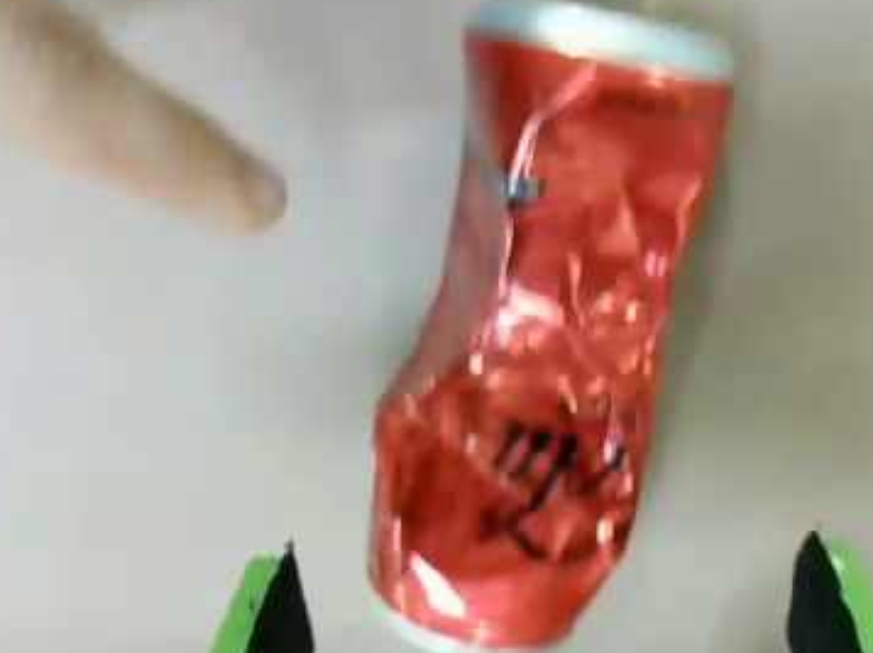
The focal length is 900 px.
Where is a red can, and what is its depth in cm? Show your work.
Location: (551, 341)
Opposite edges: (434, 304), (660, 357)
Size in the image = √((660 − 434)² + (357 − 304)²) = 232 px
True size ≈ 4.3 cm
Distance from the camera = focal length × true size ÷ size in the image = 900 × 4.3 ÷ 232 = 16.7 cm
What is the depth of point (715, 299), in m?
0.19
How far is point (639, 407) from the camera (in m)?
0.17
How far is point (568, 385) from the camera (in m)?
0.16
